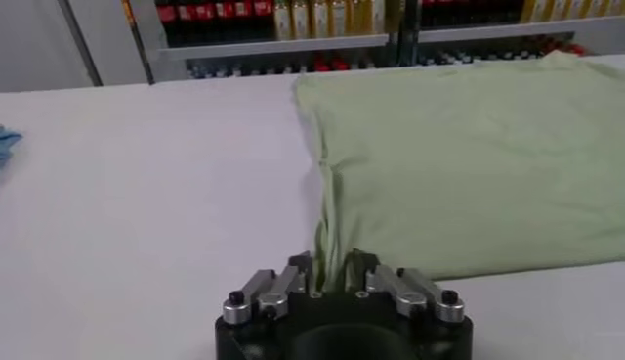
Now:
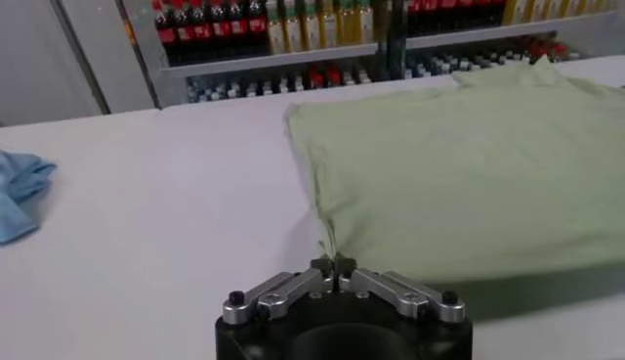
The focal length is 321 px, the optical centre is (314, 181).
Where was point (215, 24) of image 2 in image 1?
[218, 5]
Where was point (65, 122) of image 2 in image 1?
[45, 92]
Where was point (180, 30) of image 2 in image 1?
[180, 9]
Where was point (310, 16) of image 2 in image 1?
[319, 1]
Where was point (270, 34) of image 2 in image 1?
[276, 18]
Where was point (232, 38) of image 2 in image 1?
[236, 20]
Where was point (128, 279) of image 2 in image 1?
[89, 270]
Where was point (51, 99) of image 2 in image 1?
[44, 78]
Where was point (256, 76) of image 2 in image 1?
[259, 64]
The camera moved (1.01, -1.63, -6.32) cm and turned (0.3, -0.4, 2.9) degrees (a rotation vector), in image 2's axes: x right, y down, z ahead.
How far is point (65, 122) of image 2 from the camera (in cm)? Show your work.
In image 1: (45, 92)
Lens distortion: small
Corrected for the turn = (45, 92) rotated by (-0.3, 0.4, -2.9) degrees = (45, 108)
Disparity in x = 45 - 65 = -20 px
Pixels from centre = 45 - 314 = -269 px
Depth = (focal length * move right - pixels from centre * move ahead) / disparity = (321 * 1.01 - (-269) * (-6.32)) / (-20) = (324.21 - 1700.08) / (-20) = -1375.87 / (-20) = 68.8 cm
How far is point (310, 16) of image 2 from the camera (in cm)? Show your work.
In image 1: (319, 1)
Lens distortion: small
Corrected for the turn = (319, 1) rotated by (-0.3, 0.4, -2.9) degrees = (312, 3)
Disparity in y = 3 - 16 = -13 px
Pixels from centre = 3 - 181 = -178 px
Depth = (focal length * move down - pixels from centre * move ahead) / disparity = (321 * (-1.63) - (-178) * (-6.32)) / (-13) = (-523.23 - 1124.96) / (-13) = -1648.19 / (-13) = 126.8 cm
